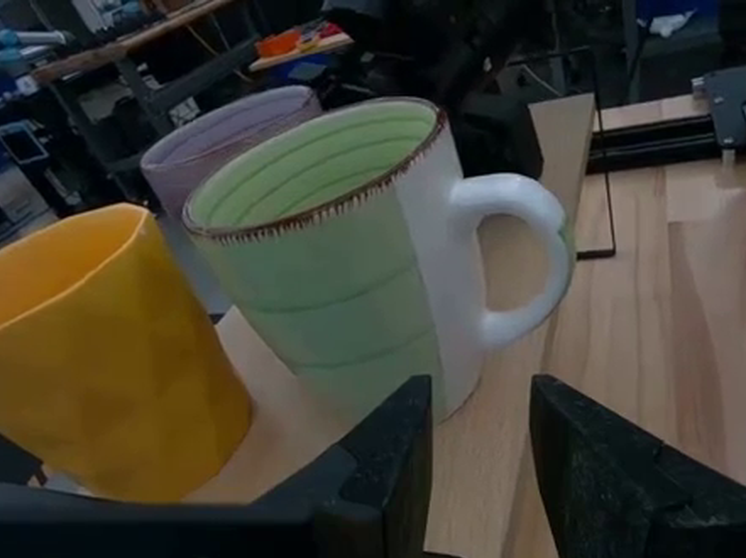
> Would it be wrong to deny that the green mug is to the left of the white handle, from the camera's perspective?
yes
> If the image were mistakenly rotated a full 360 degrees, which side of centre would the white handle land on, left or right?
right
